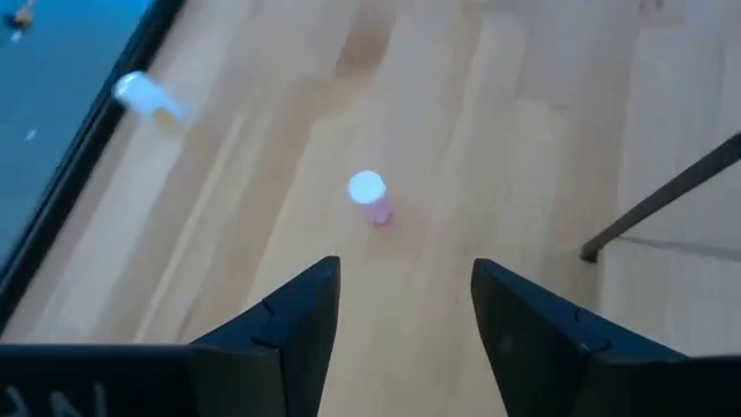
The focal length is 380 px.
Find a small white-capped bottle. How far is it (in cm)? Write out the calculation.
Position in the image: (142, 96)
Edges: (140, 113), (161, 88)
Apparent size = sqrt((161 - 140)^2 + (113 - 88)^2) = 33 px
True size ≈ 3.3 cm
Depth = focal length * true size / apparent size = 380 * 3.3 / 33 = 38.0 cm
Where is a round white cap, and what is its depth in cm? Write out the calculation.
Position in the image: (366, 187)
Edges: (350, 195), (382, 179)
Apparent size = sqrt((382 - 350)^2 + (195 - 179)^2) = 36 px
True size ≈ 2.7 cm
Depth = focal length * true size / apparent size = 380 * 2.7 / 36 = 28.5 cm
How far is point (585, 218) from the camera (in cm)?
30.5
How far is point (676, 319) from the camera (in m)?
0.23
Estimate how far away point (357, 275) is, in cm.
32.6
